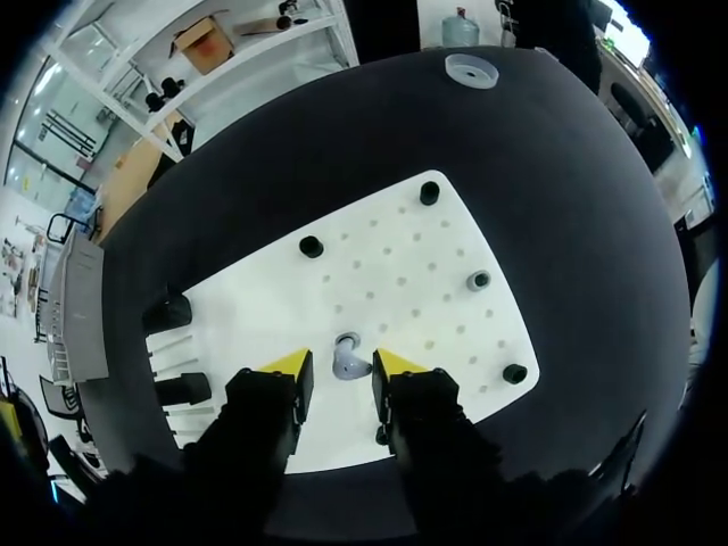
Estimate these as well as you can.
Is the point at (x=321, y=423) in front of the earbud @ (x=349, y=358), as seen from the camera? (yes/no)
no
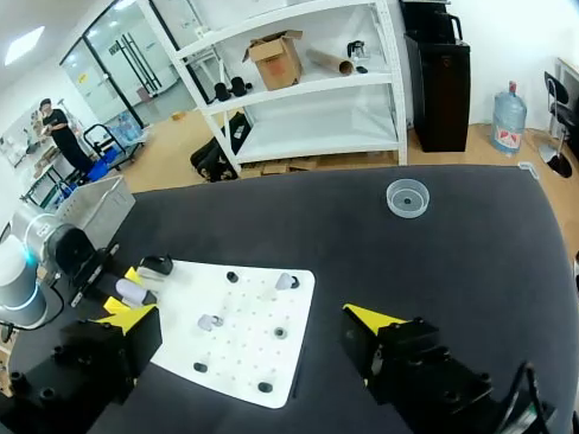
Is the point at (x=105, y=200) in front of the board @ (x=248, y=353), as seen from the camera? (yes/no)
no
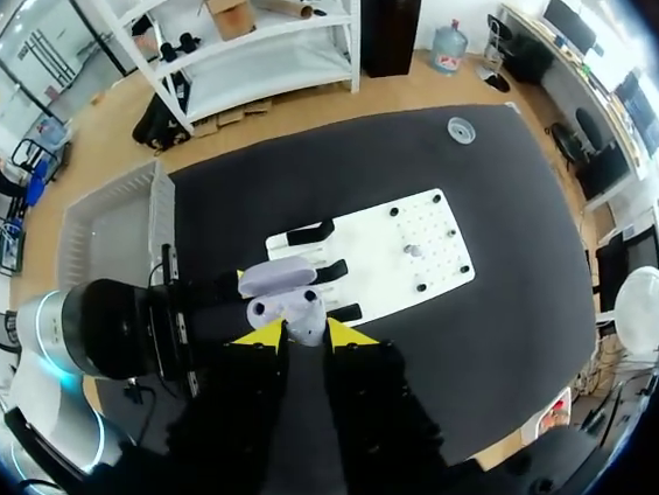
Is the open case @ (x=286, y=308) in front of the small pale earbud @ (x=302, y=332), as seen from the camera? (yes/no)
no
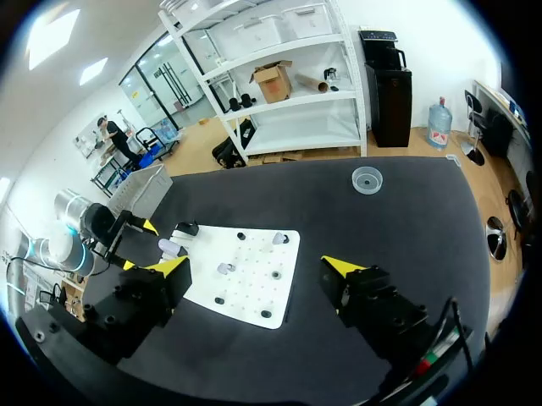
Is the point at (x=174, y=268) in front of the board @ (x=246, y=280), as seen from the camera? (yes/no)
yes
